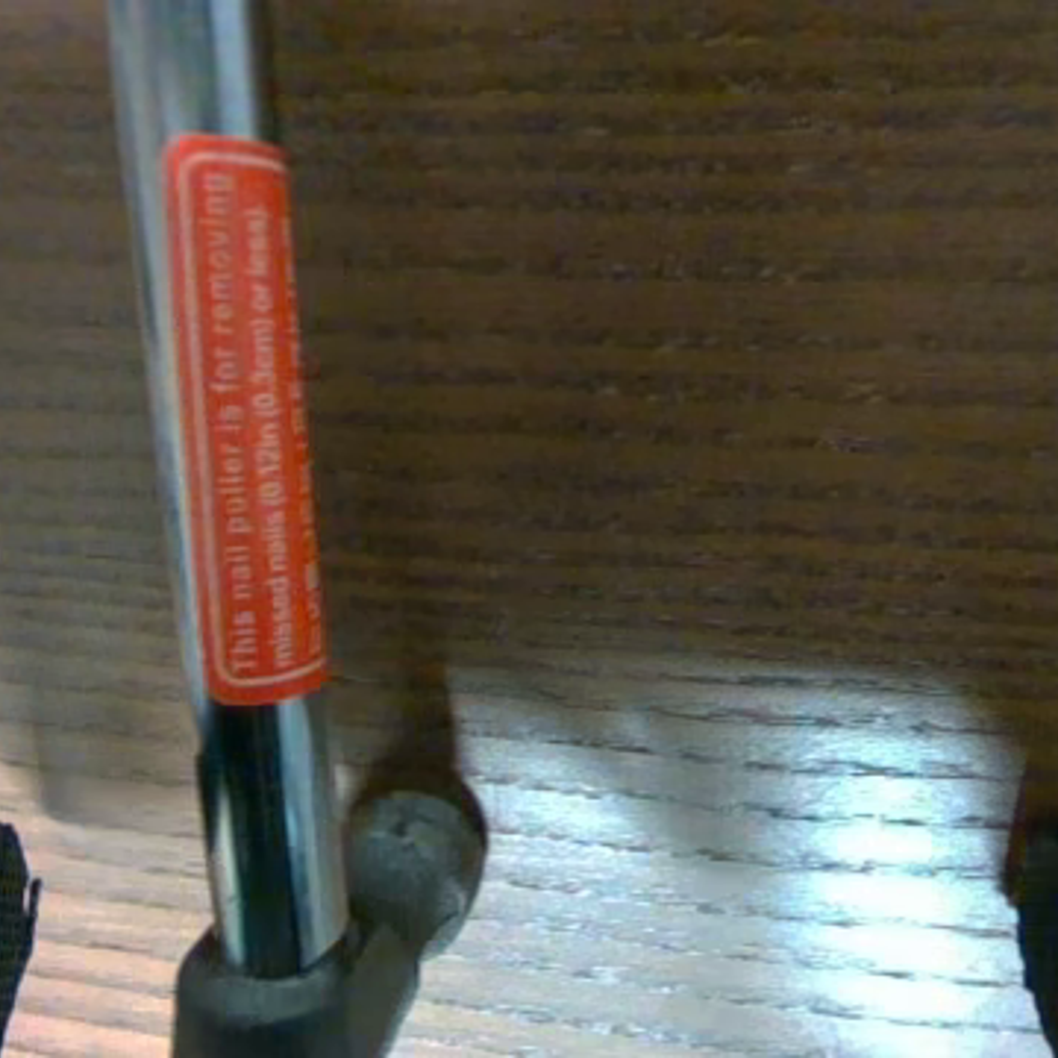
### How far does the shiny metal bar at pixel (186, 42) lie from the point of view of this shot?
0.053m

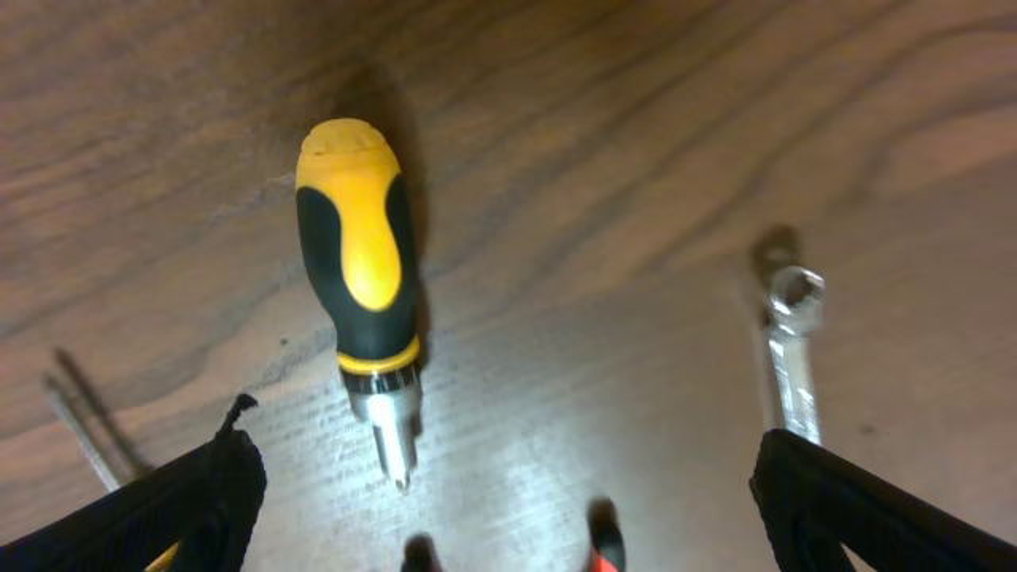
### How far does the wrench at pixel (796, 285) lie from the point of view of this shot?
0.171m

